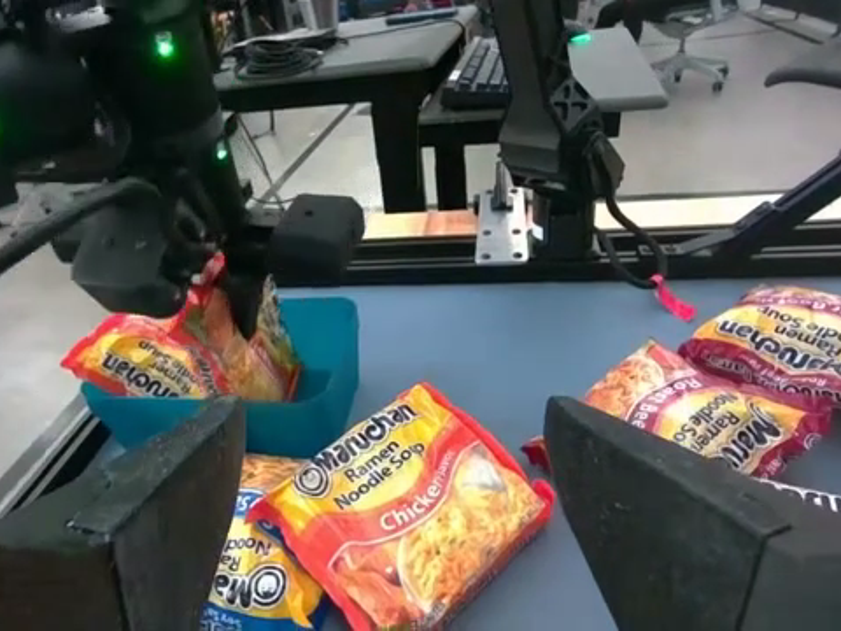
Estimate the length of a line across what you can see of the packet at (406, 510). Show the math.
True span ≈ 10.8 cm
Edge pixels: (338, 439), (480, 587)
Span in pixels = √((480 - 338)² + (587 - 439)²) = 205 px
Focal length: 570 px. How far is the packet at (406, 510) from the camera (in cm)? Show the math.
Distance = focal length · true span / span in pixels = 570 · 10.8 / 205 = 30.0 cm
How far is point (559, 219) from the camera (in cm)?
52.4
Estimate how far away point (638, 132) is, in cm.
315.0
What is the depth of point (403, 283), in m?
0.584
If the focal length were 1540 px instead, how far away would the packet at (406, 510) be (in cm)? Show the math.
Distance = focal length · true span / span in pixels = 1540 · 10.8 / 205 = 81.1 cm
